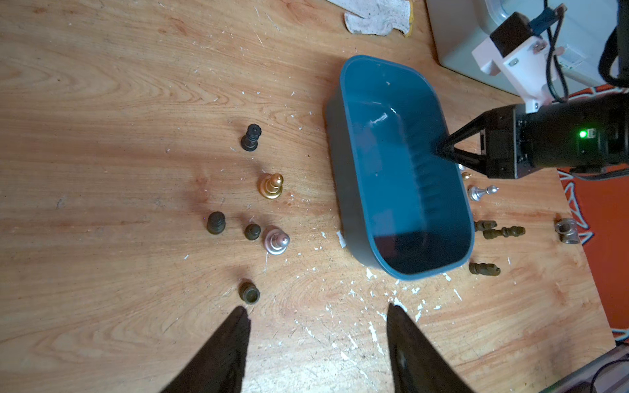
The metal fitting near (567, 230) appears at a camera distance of 47.2 cm.
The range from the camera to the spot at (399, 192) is 32.7 cm.
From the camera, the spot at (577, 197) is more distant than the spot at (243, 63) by 27.8 cm.
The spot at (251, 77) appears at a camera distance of 28.0 cm.
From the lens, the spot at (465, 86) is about 46.6 cm away.
